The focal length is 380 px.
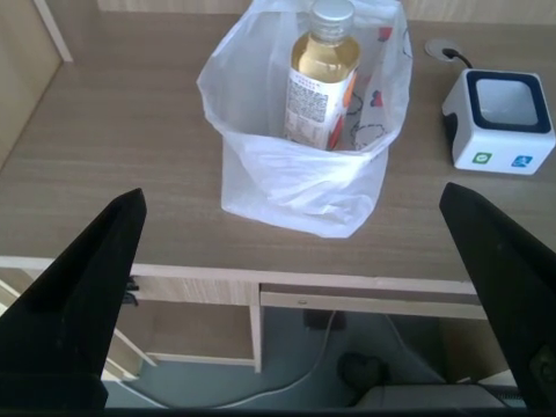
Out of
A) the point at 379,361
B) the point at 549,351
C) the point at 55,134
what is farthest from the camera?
the point at 379,361

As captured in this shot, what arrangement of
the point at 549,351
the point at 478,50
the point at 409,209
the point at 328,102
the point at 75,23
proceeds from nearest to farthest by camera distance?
the point at 549,351, the point at 328,102, the point at 409,209, the point at 75,23, the point at 478,50

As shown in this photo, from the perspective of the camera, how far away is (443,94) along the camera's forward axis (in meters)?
0.53

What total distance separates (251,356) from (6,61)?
715mm

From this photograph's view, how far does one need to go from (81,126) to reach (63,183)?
0.09m

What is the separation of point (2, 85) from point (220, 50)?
0.25 m

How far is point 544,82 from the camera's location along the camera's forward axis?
1.836 ft

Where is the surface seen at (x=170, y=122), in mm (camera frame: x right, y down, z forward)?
(-135, -107, 483)

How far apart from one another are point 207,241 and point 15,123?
28.9 centimetres

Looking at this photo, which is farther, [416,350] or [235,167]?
[416,350]

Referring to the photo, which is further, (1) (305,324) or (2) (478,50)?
(1) (305,324)

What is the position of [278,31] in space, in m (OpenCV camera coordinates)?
(0.000, -0.223, 0.498)

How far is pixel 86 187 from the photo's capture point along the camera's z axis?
0.42 m

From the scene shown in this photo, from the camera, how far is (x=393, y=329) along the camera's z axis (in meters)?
1.02

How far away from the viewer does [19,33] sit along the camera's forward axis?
45.0 cm

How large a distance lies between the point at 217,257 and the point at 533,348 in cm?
31.0

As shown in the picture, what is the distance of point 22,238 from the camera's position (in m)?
0.38

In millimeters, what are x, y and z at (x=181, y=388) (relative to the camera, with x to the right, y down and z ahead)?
(-235, 437, 919)

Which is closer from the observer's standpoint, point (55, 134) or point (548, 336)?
point (548, 336)

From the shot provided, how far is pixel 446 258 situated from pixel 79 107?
1.545 feet

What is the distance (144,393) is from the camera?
0.91 metres

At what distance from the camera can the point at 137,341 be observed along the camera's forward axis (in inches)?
31.10

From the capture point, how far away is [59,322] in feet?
0.25
